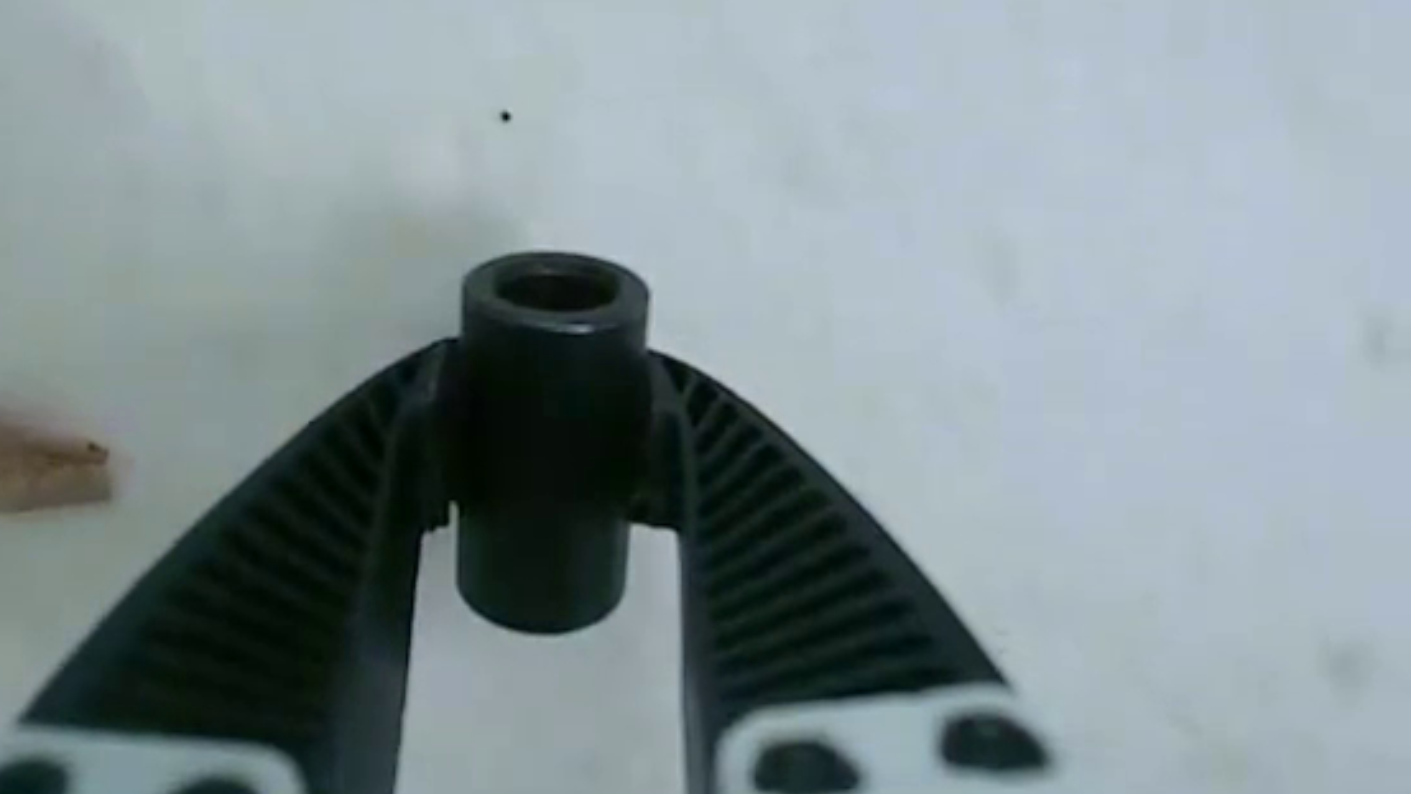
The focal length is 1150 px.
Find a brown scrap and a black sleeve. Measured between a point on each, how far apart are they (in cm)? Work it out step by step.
Brown scrap: at (24, 458), depth ≈ 15.8 cm
Black sleeve: at (547, 333), depth ≈ 11.7 cm
Offset across the image ≈ 7.7 cm
Depth offset = 15.8 - 11.7 = 4.1 cm
Total distance = sqrt(offset across the image^2 + depth offset^2) = sqrt(7.7^2 + 4.1^2) = 8.7 cm
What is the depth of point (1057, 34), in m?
0.160
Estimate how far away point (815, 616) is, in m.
0.093
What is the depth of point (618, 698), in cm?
17.0
